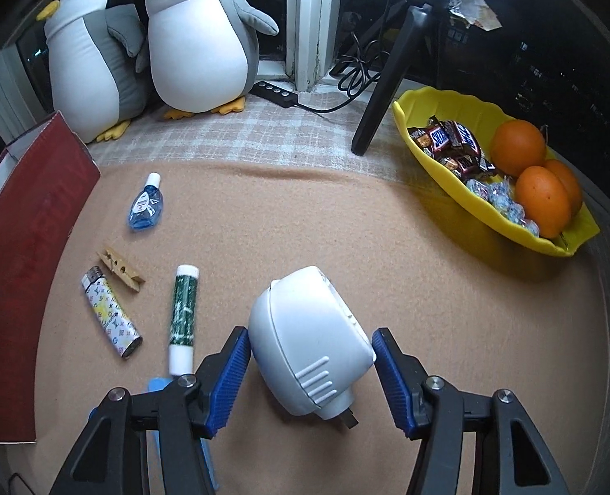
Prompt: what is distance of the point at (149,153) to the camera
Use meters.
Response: Approximately 0.228 meters.

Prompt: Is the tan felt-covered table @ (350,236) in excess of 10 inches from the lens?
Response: No.

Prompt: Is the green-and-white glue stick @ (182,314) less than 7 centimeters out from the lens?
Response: No.

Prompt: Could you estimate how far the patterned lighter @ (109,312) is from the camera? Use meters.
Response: Approximately 0.139 meters.

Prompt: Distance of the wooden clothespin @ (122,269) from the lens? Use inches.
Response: Approximately 6.1 inches.

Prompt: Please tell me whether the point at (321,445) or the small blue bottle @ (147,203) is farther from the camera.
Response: The small blue bottle @ (147,203).

